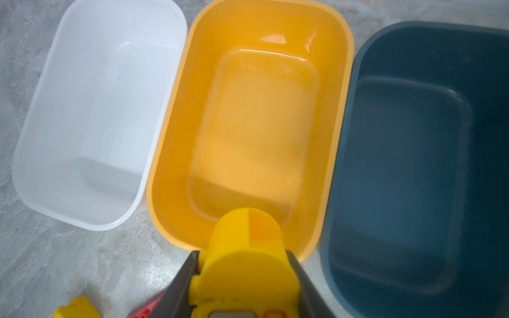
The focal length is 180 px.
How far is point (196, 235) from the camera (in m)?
0.18
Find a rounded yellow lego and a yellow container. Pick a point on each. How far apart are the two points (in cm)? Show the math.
Rounded yellow lego: pixel (245, 248), depth ~ 6.5 cm
Yellow container: pixel (165, 138), depth ~ 17.6 cm
Offset in the image plane ~ 9.1 cm
Depth offset = 17.6 - 6.5 = 11.1 cm
Total distance = sqrt(offset in the image plane**2 + depth offset**2) = sqrt(9.1**2 + 11.1**2) = 14.4 cm
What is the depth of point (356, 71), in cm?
15.9
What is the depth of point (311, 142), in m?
0.21
